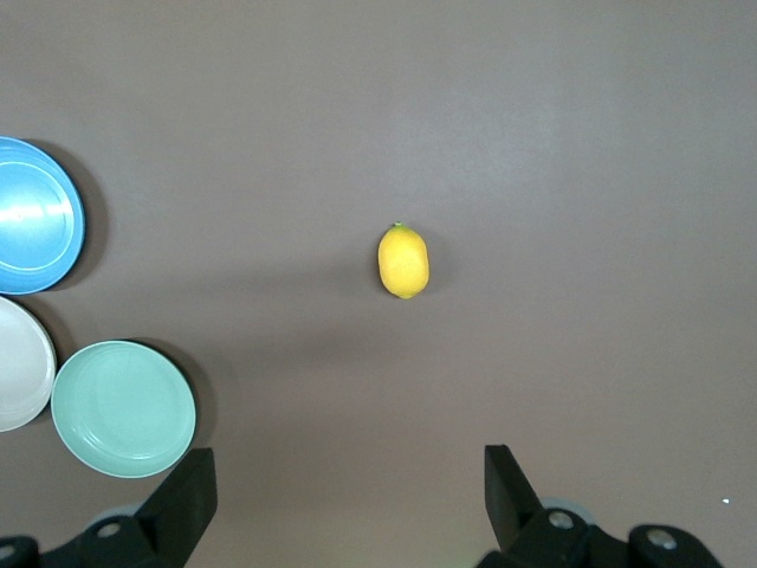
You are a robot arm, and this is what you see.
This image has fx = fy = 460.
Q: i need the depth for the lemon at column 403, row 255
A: About 536 mm from the camera.
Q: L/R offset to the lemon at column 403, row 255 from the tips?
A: Close to 41 mm right.
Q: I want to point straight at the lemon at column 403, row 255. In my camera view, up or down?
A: Up.
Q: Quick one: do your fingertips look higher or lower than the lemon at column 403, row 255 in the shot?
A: In the shot, the fingertips appear lower than the lemon at column 403, row 255.
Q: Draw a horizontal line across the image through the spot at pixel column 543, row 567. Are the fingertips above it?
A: Yes.
